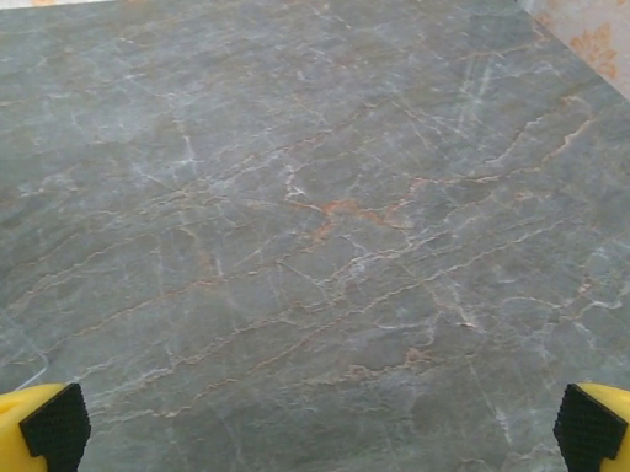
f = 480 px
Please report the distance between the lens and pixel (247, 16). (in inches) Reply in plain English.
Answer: The camera is 14.4 inches from pixel (247, 16).
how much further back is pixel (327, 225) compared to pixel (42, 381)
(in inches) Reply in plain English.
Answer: 2.0 inches.
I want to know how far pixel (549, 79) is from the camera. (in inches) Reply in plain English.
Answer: The camera is 12.4 inches from pixel (549, 79).
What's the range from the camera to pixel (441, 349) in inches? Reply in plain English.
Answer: Maybe 7.3 inches.
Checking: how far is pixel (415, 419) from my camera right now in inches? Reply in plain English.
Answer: 6.6 inches or so.
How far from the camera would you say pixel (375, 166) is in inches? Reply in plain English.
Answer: Its depth is about 10.0 inches.
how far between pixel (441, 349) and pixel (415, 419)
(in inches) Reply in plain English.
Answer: About 1.2 inches apart.
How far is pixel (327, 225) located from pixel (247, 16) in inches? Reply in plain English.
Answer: I get 8.7 inches.
